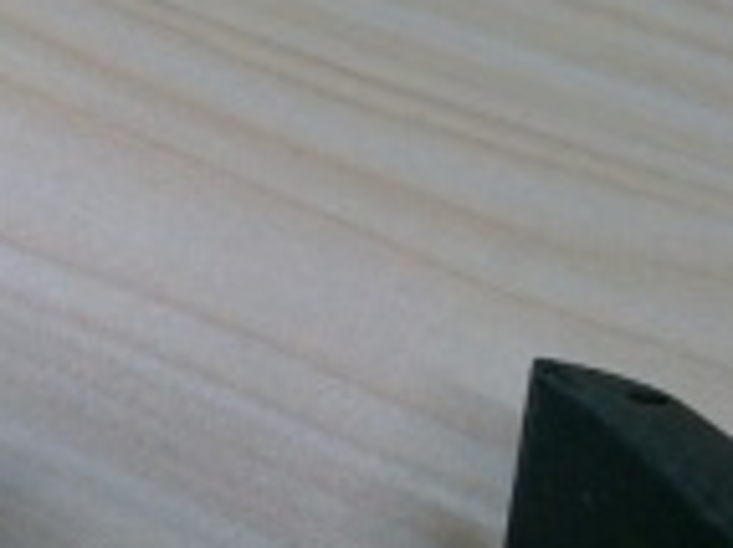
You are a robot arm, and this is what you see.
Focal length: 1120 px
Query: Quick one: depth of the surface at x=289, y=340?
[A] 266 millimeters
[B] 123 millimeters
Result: B
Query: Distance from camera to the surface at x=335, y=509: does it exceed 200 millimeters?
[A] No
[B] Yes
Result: A
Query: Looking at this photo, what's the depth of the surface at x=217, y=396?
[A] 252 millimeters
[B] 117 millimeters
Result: B
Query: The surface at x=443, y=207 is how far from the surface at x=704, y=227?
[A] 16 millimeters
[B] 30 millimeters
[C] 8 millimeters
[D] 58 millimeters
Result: B
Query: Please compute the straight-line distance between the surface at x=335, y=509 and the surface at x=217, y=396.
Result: 17 millimeters
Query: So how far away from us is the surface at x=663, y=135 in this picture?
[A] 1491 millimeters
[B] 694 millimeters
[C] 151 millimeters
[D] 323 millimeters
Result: C
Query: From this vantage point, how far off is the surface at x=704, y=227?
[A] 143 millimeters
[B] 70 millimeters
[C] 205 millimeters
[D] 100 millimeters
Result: A
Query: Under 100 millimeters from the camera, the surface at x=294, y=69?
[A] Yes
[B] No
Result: B
